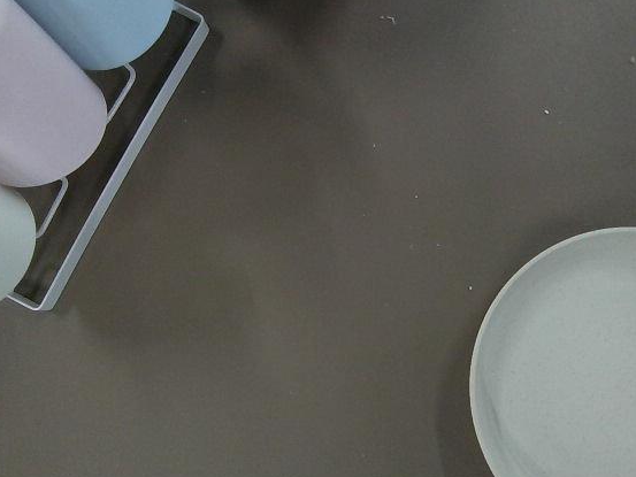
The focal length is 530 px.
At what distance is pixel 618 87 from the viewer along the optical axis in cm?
35.7

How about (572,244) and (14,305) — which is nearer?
(572,244)

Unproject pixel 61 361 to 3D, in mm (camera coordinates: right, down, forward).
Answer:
(-169, 81, 356)

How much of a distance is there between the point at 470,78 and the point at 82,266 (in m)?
0.292

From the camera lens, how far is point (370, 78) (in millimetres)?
368

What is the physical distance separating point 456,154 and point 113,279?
24.4 cm

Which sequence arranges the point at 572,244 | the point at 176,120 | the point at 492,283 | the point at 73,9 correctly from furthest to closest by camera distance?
the point at 176,120 > the point at 492,283 > the point at 572,244 > the point at 73,9

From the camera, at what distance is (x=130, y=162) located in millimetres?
367

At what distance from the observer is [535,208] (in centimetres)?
35.2

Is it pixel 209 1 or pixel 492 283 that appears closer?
pixel 492 283

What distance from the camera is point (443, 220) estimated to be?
353 mm

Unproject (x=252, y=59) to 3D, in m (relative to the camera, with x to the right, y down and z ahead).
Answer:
(-0.045, -0.124, 0.375)

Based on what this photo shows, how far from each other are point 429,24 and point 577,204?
159mm

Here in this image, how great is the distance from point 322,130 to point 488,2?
14.6cm

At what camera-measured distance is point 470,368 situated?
0.316 meters

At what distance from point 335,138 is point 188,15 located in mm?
132

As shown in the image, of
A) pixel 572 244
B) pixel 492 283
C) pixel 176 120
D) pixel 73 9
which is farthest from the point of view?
pixel 176 120

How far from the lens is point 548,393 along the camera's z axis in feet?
1.092

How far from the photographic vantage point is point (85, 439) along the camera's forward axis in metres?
0.348

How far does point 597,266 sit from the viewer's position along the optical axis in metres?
0.337

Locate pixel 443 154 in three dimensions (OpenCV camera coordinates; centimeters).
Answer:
(8.4, -5.7, 35.9)

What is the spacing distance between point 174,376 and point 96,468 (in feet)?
0.253
